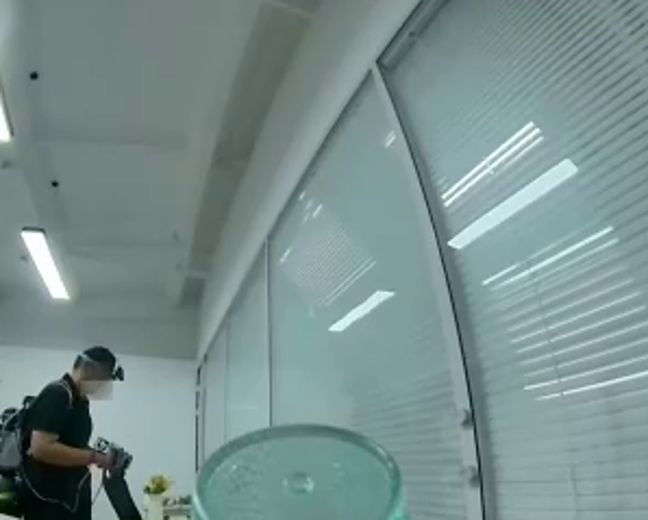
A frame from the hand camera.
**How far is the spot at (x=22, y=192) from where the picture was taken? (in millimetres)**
Somewhere near 2417 mm.

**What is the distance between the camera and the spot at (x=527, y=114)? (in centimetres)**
62.1 cm.

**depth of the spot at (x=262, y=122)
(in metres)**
Maybe 2.603 m.

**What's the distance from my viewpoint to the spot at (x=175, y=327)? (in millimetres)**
The camera is 4336 mm from the spot at (x=175, y=327).

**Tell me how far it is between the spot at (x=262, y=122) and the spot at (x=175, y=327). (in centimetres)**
Straight line: 309.1 cm.

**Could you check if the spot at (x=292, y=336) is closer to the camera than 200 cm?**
yes

